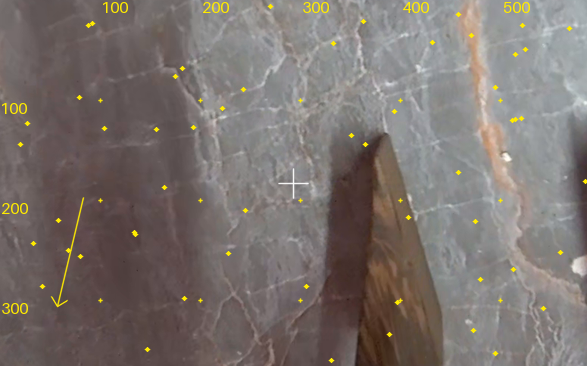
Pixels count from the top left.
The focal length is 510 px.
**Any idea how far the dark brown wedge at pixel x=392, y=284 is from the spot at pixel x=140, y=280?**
around 10.1 cm

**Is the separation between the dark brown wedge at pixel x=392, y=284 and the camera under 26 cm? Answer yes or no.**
yes

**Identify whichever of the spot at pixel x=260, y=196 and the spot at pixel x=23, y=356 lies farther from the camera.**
the spot at pixel x=23, y=356

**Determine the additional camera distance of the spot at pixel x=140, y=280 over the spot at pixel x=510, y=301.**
around 3.5 cm

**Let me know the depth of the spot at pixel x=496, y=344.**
around 16.5 cm

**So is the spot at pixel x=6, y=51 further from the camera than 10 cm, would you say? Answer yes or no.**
yes

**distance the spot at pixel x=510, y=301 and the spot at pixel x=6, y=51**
around 18.6 cm

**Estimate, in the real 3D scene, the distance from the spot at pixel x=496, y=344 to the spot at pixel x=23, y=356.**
around 18.2 cm

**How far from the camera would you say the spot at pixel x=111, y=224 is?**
around 19.1 cm

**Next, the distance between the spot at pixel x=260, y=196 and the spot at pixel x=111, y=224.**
around 5.8 cm

